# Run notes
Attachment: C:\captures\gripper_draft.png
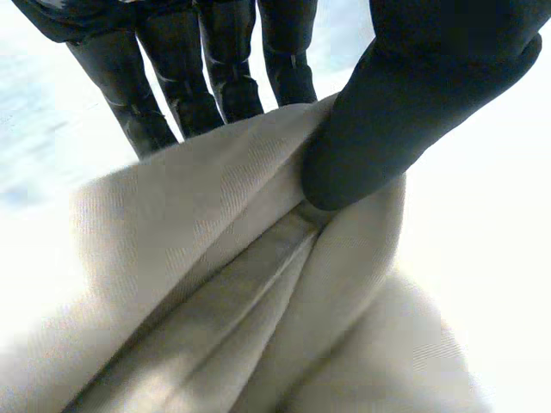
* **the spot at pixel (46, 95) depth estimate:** 54 centimeters.
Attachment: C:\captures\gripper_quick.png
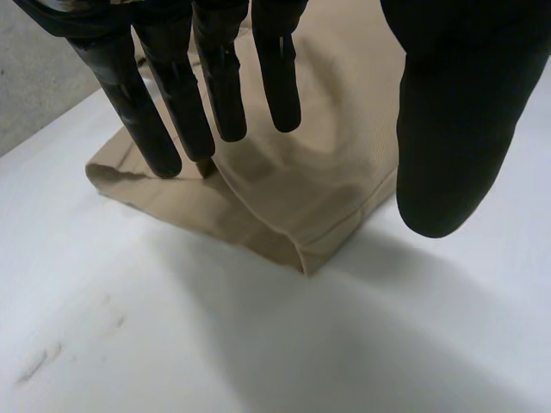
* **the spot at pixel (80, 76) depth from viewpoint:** 63 centimeters.
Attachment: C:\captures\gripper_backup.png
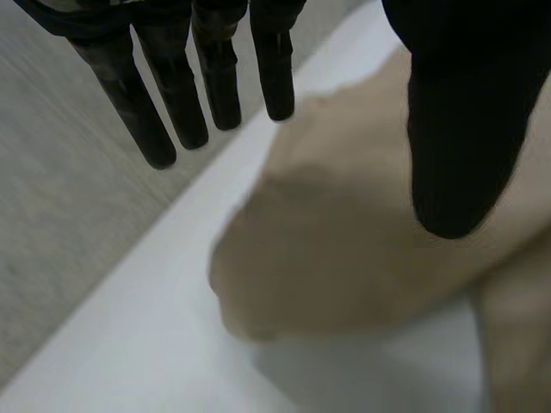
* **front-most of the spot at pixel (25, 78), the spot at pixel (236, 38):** The spot at pixel (25, 78).
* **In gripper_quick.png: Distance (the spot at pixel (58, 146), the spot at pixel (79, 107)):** 12 centimeters.
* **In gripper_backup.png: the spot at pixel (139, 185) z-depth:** 54 centimeters.
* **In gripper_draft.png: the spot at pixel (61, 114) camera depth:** 55 centimeters.
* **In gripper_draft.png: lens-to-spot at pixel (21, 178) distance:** 51 centimeters.
